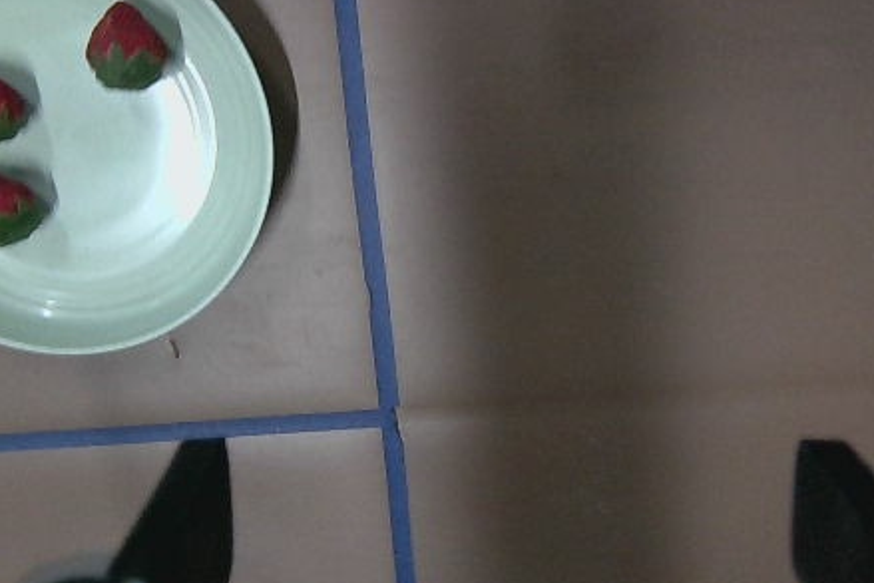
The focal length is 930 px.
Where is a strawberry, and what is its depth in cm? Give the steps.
Location: (128, 52)
Endpoints: (97, 24), (154, 80)
Span in pixels = sqrt((154 - 97)^2 + (80 - 24)^2) = 80 px
True span ≈ 3.3 cm
Distance = focal length * true span / span in pixels = 930 * 3.3 / 80 = 38.4 cm
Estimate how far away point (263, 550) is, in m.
0.488
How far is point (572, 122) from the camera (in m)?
0.417
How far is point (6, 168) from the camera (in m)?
0.432
